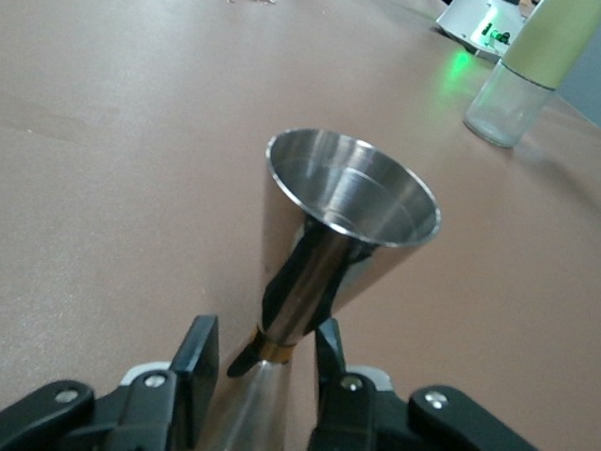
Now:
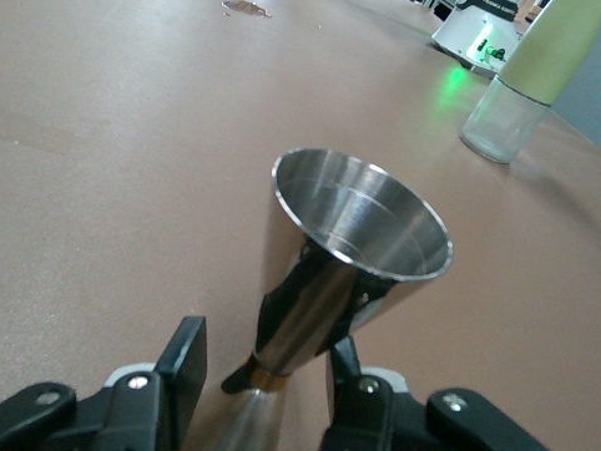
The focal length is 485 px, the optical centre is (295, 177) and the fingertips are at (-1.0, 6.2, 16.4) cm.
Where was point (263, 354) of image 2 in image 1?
[270, 328]
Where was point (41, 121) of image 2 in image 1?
[53, 110]
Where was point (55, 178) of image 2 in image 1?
[68, 165]
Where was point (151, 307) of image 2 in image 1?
[164, 287]
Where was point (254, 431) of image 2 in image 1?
[262, 402]
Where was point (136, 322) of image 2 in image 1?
[150, 301]
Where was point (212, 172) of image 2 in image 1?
[219, 158]
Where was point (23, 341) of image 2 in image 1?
[44, 320]
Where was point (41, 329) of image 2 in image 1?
[61, 308]
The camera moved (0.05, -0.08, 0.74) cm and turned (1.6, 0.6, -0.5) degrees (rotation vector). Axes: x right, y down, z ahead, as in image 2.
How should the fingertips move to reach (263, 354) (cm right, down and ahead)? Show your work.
Same point in image 1: (270, 328)
Lens distortion: small, but the point shifts too little to triangulate reliably
Depth ~ 13.5 cm
Right of the camera = (x - centre x) * depth / focal length = (263 - 295) * 13.5 / 485 = -0.9 cm
Down from the camera = (y - centre y) * depth / focal length = (354 - 177) * 13.5 / 485 = 4.9 cm
From the fingertips = (right, down, depth) - fingertips = (-0.9, 4.9, 13.5) - (-1.0, 6.2, 16.4) = (0.1, -1.3, -2.9) cm
Would closing now pinch that exact spot? maybe
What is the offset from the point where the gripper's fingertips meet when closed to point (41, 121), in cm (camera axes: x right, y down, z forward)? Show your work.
Same point in image 1: (53, 110)
Lens distortion: small
With the camera's turn undone = (53, 110) rotated by (-1.6, -0.6, 0.5) degrees = (48, 121)
Shift in x = 48 - 41 = 7 px, too small to triangulate
Depth ~ 29.4 cm
Right of the camera = (x - centre x) * depth / focal length = (41 - 295) * 29.4 / 485 = -15.4 cm
Down from the camera = (y - centre y) * depth / focal length = (121 - 177) * 29.4 / 485 = -3.4 cm
From the fingertips = (right, down, depth) - fingertips = (-15.4, -3.4, 29.4) - (-1.0, 6.2, 16.4) = (-14.4, -9.6, 13.0) cm
Would closing now pinch that exact spot? no
